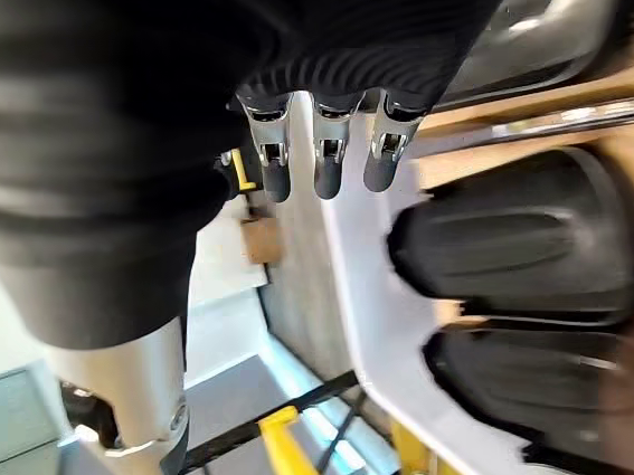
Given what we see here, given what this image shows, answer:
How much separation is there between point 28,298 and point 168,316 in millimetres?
24

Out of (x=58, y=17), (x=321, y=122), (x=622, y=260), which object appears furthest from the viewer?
(x=622, y=260)

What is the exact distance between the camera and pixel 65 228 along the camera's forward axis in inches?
2.11

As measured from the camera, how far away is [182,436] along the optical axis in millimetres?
95

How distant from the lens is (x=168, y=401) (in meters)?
0.085

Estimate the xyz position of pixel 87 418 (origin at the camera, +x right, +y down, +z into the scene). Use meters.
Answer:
(-0.052, 0.041, 0.078)

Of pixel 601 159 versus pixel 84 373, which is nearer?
pixel 84 373

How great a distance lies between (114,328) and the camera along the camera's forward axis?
6.7 centimetres

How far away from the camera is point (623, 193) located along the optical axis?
0.793ft

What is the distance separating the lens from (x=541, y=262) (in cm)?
29.7

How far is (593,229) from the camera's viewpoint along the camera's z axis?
0.259 m

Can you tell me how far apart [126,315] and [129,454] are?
0.147 feet

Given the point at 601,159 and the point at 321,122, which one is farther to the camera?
the point at 601,159

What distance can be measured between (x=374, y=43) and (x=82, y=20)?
50 millimetres

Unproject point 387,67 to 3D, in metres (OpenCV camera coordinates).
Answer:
(0.016, -0.038, 0.079)

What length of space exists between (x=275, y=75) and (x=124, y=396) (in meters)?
0.077

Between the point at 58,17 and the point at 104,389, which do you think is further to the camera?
the point at 104,389

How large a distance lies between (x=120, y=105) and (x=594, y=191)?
1.010 ft

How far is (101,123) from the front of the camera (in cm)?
4.7

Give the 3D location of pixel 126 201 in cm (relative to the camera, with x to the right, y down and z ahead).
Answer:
(-3.0, -0.6, 5.5)

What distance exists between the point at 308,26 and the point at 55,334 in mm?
72

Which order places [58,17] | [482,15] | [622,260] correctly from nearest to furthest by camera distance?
1. [58,17]
2. [482,15]
3. [622,260]

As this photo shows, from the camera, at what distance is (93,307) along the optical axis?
6.3 centimetres
